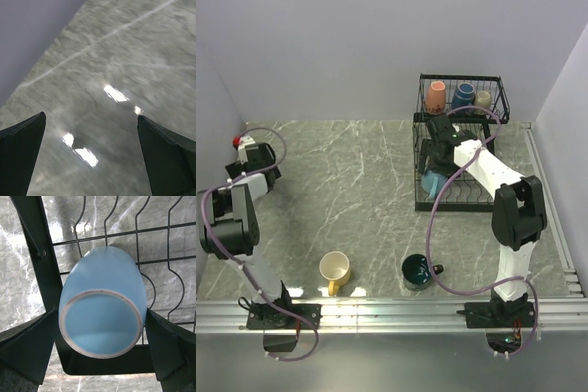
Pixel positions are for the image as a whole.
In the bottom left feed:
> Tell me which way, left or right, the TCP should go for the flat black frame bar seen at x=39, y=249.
left
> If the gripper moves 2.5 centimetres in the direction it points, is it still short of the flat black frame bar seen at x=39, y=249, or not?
yes
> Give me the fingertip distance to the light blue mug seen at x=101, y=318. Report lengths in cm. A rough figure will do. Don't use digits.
three centimetres
